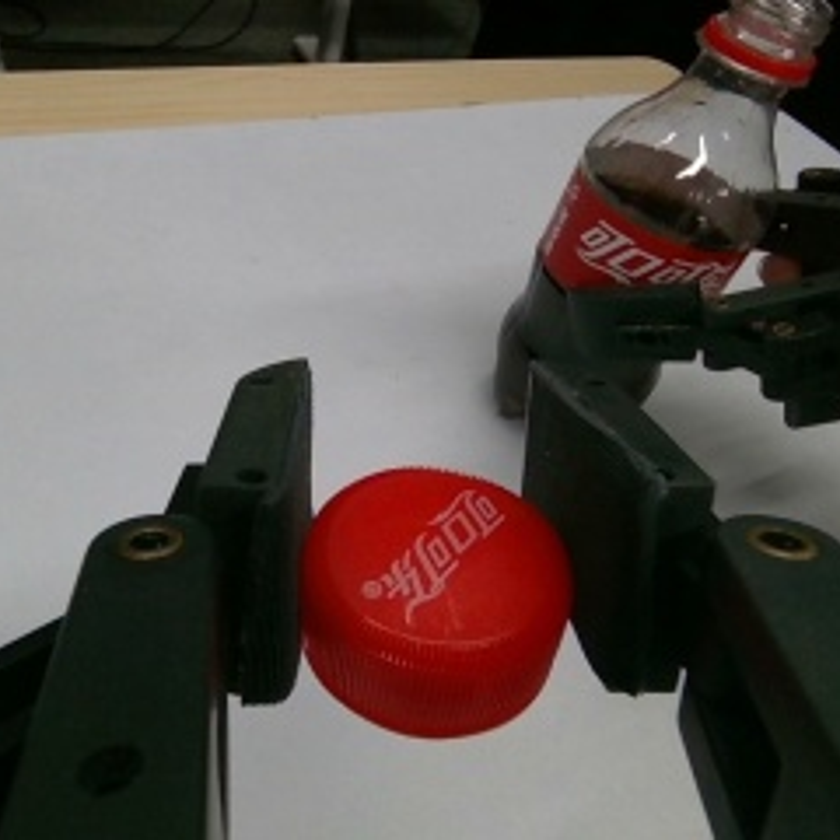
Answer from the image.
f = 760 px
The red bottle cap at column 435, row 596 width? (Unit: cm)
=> Approximately 2.9 cm.
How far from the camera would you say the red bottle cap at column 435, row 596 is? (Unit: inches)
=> Approximately 3.2 in.
